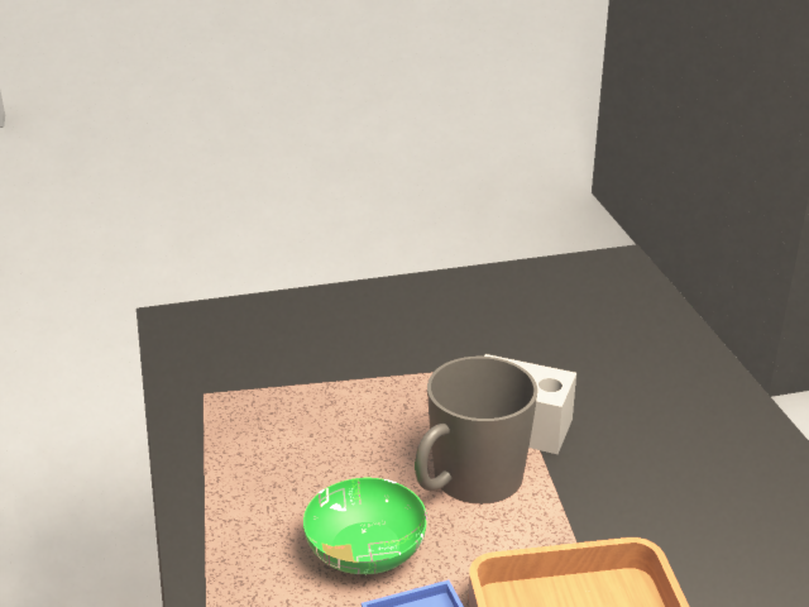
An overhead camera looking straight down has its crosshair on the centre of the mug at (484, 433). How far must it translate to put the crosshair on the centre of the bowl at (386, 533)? 0.130 metres
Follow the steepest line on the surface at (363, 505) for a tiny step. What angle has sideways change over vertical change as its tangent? 48°
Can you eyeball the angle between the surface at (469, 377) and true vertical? 4°
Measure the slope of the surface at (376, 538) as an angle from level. 0°
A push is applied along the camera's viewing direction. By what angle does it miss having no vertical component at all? 32°
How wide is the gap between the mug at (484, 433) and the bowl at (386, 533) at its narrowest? 0.009 metres
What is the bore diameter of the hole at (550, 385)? 0.021 metres
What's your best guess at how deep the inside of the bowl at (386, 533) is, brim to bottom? 0.029 metres
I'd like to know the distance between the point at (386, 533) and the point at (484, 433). 0.115 metres
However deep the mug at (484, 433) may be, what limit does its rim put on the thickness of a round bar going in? 0.085 metres
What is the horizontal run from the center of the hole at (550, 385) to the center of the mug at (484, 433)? 0.087 metres
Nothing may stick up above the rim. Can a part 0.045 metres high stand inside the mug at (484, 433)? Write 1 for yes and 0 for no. 1
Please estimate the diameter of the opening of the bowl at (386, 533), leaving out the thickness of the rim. 0.095 metres
